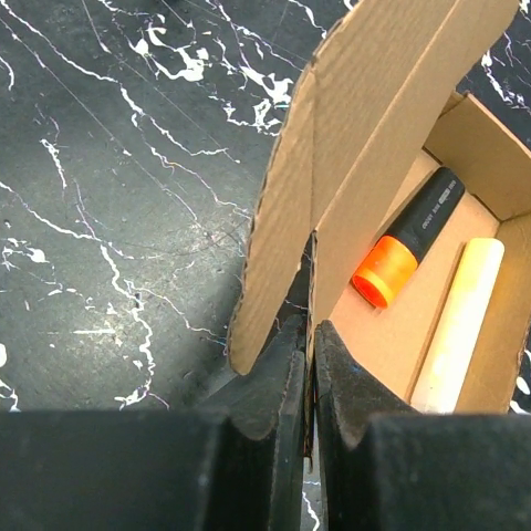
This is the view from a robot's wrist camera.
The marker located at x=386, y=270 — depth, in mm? roughly 258 millimetres
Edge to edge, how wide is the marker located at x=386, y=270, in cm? roughly 2.5 centimetres
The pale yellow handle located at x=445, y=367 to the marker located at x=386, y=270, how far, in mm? roughly 63 millimetres
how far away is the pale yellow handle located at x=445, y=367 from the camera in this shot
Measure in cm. roughly 26.1 centimetres
